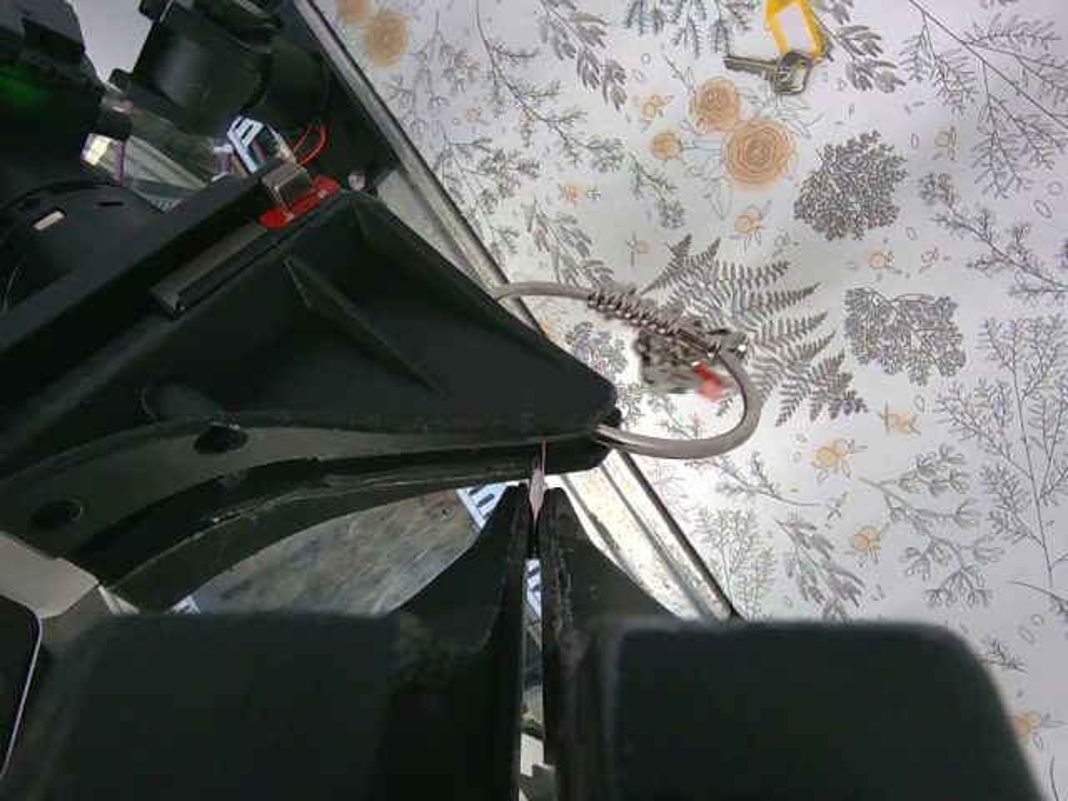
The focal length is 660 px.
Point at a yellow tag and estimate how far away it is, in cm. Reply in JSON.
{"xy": [795, 29], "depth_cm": 38.3}
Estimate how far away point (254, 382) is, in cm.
14.4
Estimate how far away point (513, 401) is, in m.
0.14
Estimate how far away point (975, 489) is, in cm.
38.2
